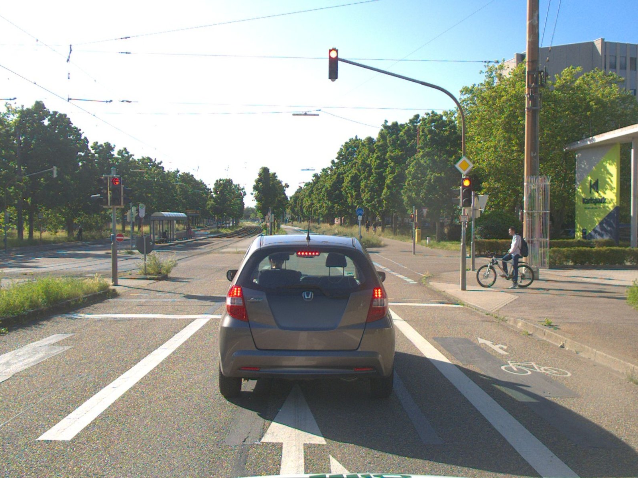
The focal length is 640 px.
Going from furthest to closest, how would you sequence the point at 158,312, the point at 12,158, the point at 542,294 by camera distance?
the point at 12,158 > the point at 542,294 > the point at 158,312

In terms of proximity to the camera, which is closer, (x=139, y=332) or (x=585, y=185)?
(x=139, y=332)

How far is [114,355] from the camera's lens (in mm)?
8162

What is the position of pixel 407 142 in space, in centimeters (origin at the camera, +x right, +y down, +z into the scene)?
(934, -972, 6756)

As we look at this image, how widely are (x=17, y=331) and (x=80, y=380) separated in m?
4.13

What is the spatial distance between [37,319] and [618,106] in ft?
181

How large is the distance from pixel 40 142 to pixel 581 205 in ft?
170

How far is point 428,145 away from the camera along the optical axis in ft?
215

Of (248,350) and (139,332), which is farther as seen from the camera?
(139,332)

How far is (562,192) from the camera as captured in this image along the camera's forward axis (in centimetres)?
5490

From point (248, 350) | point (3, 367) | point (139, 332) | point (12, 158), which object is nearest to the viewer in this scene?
point (248, 350)

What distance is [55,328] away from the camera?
10681 mm

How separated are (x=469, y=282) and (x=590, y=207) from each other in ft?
113

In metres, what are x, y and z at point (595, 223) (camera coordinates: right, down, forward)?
(21.84, -1.20, 50.58)

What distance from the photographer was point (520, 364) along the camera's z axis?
26.1 feet

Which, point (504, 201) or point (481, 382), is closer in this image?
point (481, 382)

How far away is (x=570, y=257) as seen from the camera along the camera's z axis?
103 feet

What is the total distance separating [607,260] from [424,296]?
1863cm

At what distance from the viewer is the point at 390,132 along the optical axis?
256ft

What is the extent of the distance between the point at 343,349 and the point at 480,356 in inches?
131

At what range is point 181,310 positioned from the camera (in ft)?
43.2

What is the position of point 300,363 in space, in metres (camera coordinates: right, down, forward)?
(-0.17, 1.05, 5.68)

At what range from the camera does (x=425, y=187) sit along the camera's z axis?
53.3m
